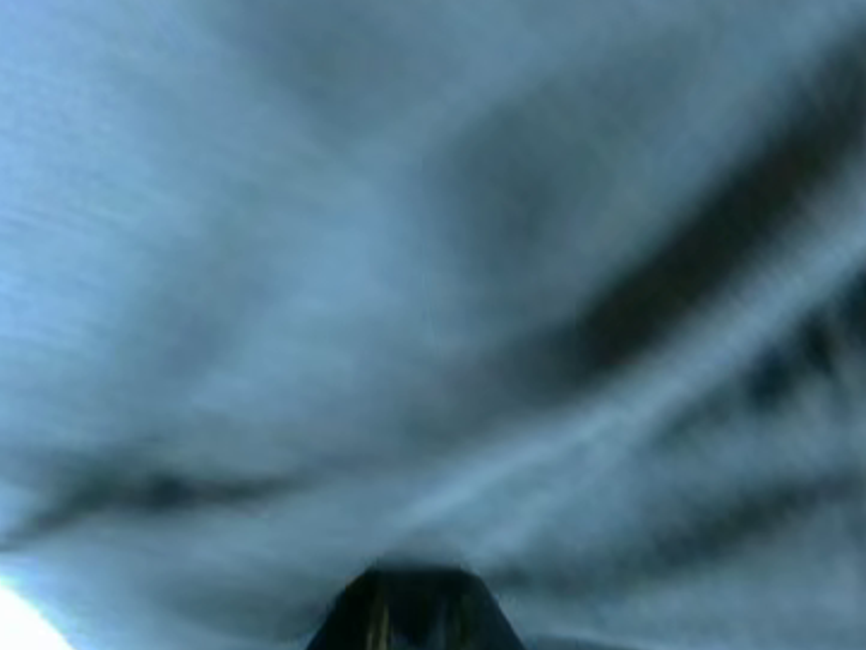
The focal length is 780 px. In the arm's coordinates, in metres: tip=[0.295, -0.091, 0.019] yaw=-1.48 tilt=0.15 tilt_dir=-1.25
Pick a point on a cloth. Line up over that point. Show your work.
Cloth: pixel (552, 248)
Spot straight below the gripper: (400, 531)
Error right in the picture: about 0.021 m
Error up in the picture: about 0.039 m
Picture right, in the arm's axes = (cos(yaw), sin(yaw)) = (cos(-1.48), sin(-1.48)) = (0.091, -0.996)
Picture up, in the arm's axes = (-sin(yaw), cos(yaw)) = (0.996, 0.091)
Move = error right * picture right + error up * picture up = 0.021 * (0.091, -0.996) + 0.039 * (0.996, 0.091) = (0.041, -0.017) m
New position = tip + move = (0.295, -0.091) + (0.041, -0.017) = (0.336, -0.108) m
Distance to move = sqrt(0.041^2 + (-0.017)^2) = 0.044 m
Lined up already (within 0.02 m)? 0.044 >= 0.02, so no
